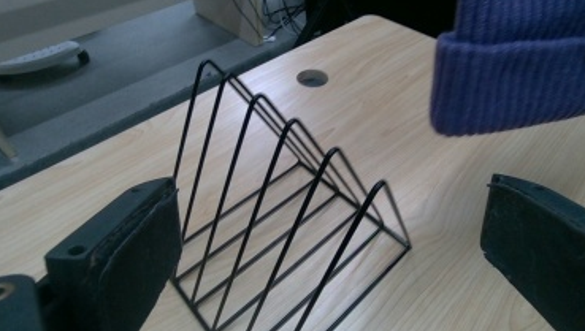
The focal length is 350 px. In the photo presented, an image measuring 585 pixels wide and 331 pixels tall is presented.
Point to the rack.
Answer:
(292, 219)

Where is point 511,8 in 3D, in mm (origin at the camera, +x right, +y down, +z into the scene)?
(117, -84, 183)

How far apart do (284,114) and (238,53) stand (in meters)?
1.34

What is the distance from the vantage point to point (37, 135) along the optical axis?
131.2 cm

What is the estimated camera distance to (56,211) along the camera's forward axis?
372mm

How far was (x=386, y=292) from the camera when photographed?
30.7 cm

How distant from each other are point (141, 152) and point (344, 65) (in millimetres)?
335

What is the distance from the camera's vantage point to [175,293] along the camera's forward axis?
0.31 metres

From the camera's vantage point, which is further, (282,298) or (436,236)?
(436,236)

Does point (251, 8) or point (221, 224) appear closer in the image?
point (221, 224)

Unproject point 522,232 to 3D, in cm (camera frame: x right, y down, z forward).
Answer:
(5.3, 1.5, 7.8)

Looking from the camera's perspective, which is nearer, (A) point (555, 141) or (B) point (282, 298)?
(B) point (282, 298)

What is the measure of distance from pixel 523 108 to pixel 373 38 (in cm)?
45.0

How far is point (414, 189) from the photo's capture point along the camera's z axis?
1.269 ft

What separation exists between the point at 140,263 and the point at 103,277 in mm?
11

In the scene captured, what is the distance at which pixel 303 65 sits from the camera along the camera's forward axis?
1.838ft

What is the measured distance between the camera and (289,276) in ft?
1.04

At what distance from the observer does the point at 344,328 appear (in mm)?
286
